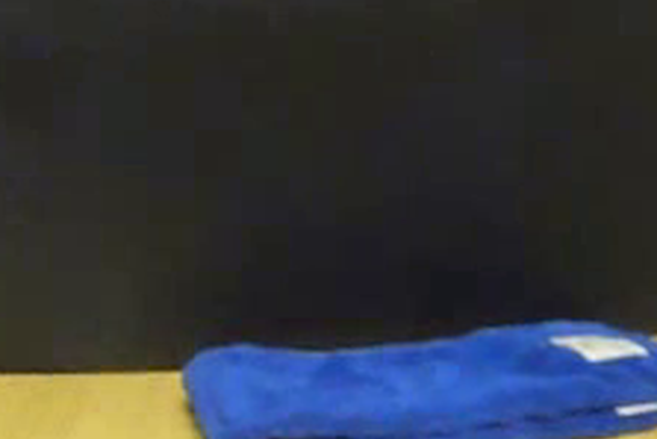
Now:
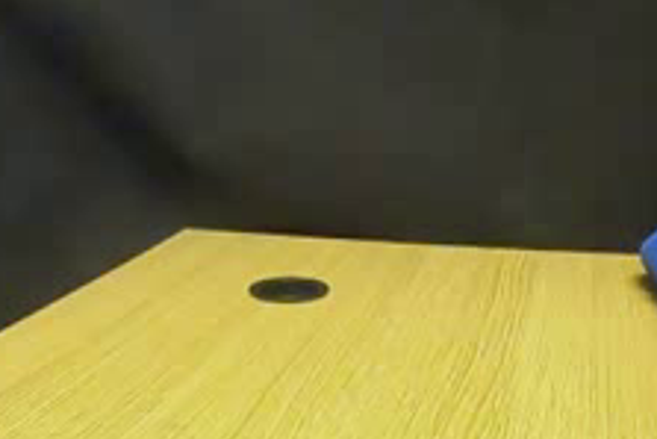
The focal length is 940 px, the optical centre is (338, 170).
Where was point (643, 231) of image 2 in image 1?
[189, 354]
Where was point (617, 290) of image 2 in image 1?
[160, 418]
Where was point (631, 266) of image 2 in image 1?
[177, 391]
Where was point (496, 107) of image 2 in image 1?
[23, 231]
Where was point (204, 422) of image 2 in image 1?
out of view
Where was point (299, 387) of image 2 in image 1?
out of view
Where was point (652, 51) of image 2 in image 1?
[172, 167]
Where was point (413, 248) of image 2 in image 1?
out of view
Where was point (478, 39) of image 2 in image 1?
out of view
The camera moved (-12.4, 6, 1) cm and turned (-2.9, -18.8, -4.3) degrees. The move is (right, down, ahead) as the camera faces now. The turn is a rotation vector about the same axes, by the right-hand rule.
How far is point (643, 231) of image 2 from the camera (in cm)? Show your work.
Match in image 1: (189, 354)
Lens distortion: too large to triangulate
Depth ≈ 68.4 cm
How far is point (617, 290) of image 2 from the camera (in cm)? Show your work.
Match in image 1: (160, 418)
Lens distortion: too large to triangulate
Depth ≈ 62.1 cm
